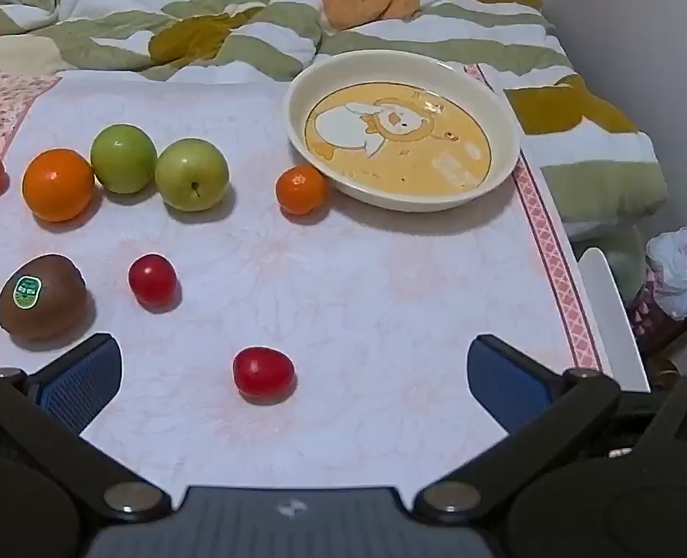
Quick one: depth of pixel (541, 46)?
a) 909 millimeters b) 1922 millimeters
a
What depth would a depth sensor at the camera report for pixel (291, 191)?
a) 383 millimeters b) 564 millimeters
a
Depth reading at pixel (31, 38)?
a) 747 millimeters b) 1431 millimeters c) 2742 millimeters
a
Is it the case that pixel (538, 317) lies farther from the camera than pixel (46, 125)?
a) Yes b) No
b
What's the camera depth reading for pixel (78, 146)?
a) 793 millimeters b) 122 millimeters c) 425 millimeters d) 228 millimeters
c
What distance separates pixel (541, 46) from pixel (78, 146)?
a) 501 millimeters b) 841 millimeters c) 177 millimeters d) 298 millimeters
b
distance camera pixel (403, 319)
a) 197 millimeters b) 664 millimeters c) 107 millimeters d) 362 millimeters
d
